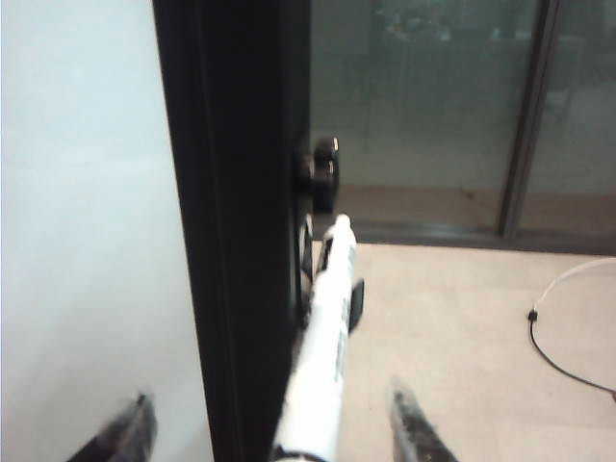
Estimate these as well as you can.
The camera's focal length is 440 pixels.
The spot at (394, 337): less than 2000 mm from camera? yes
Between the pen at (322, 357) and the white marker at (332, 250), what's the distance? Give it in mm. It comes to 58 mm.
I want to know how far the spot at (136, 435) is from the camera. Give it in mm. It's 83 mm away.
